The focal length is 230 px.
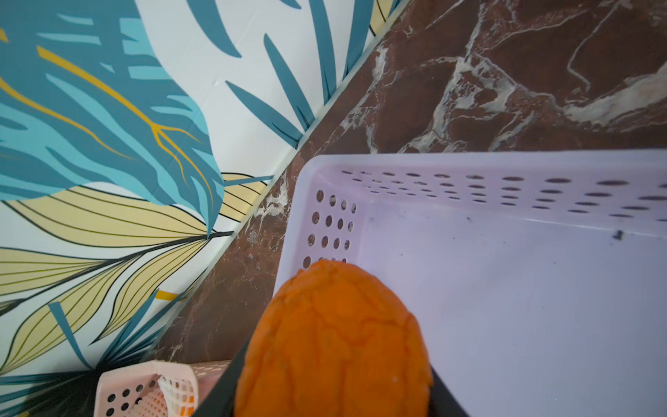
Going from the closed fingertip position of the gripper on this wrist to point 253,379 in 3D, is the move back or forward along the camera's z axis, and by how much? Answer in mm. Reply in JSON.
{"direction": "back", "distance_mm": 36}

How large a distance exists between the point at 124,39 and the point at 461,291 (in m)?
0.30

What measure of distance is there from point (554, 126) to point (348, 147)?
15.7 centimetres

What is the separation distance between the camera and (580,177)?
0.09 meters

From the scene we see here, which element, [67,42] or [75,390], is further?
[75,390]

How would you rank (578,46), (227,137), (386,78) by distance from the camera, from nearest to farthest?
(578,46) < (386,78) < (227,137)

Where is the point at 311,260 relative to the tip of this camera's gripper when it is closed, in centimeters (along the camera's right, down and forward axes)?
(-1.2, -1.4, 7.3)

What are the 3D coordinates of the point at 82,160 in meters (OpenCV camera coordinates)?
(-0.225, -0.039, 0.214)

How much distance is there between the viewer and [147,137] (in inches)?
9.01

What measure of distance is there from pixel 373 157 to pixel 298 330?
3.75 inches

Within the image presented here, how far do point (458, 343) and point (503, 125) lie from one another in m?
0.15

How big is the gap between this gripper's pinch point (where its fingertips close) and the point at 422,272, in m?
0.11

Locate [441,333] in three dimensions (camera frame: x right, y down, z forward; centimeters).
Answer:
(8.1, 8.5, 16.7)

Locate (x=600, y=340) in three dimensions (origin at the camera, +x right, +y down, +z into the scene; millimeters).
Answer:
(146, 67, 125)

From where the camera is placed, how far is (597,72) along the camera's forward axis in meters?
0.14

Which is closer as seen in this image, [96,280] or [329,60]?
[329,60]

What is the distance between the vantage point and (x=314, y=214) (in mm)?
170

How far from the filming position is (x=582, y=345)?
0.13 metres

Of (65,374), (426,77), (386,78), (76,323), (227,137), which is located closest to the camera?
(426,77)

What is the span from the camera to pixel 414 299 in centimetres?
18.1

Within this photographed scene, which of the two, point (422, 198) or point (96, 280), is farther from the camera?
point (96, 280)

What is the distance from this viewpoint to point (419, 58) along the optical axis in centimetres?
21.8

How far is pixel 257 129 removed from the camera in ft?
0.93

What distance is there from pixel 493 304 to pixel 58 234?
0.40m

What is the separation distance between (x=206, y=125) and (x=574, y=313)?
1.061ft

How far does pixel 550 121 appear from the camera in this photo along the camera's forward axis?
15.3 cm

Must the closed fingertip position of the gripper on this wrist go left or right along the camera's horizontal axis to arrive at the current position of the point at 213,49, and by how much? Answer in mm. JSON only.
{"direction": "left", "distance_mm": 103}
